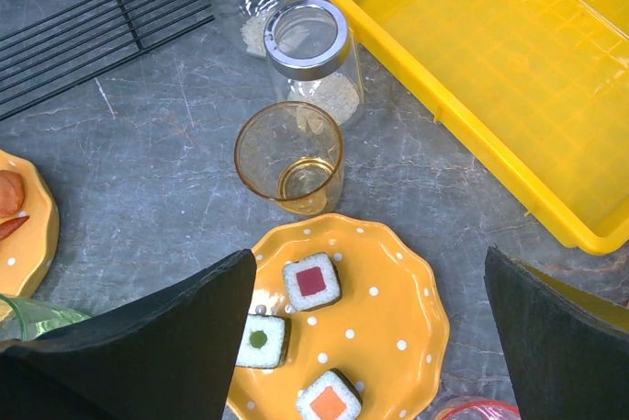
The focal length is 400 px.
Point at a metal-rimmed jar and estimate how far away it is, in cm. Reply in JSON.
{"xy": [307, 35], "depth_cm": 31.6}
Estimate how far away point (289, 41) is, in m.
0.314
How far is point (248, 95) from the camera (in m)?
0.421
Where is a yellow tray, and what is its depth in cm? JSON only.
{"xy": [591, 85], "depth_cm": 40.3}
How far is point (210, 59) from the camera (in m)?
0.437
